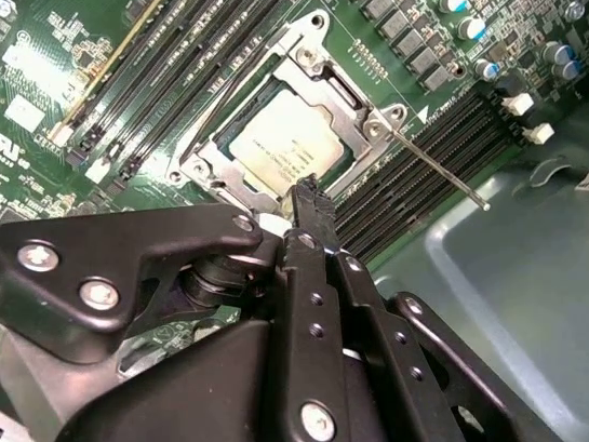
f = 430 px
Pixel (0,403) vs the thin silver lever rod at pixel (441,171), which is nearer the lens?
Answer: pixel (0,403)
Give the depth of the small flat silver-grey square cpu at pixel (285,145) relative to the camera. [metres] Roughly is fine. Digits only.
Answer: 0.20
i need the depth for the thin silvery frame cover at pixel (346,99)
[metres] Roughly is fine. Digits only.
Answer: 0.19
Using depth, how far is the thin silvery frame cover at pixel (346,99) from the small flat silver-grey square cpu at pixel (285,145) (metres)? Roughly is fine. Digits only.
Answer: 0.03
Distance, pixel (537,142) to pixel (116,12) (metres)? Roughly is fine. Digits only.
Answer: 0.19
